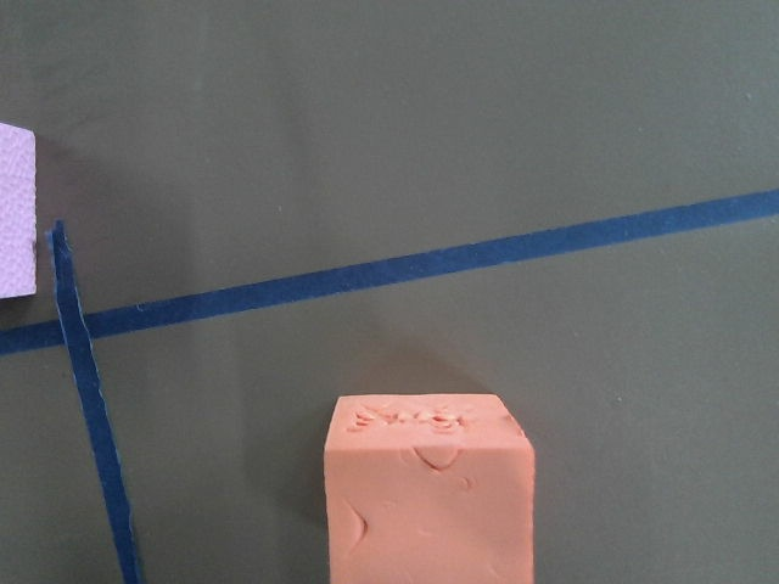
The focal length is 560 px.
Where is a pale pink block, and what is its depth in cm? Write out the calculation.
Position in the image: (431, 473)
Endpoints: (326, 489), (532, 489)
Size in pixels = 532 − 326 = 206 px
True size ≈ 5.8 cm
Depth = focal length × true size ÷ size in pixels = 560 × 5.8 ÷ 206 = 15.8 cm
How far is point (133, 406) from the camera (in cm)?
21.8
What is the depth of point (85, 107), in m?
0.209
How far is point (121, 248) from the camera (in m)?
0.213
